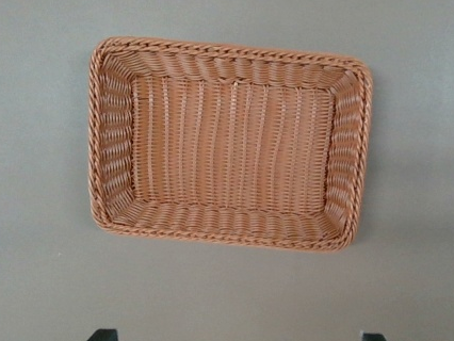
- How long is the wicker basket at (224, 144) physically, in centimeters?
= 34.0
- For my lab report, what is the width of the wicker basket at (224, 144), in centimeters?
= 24.2
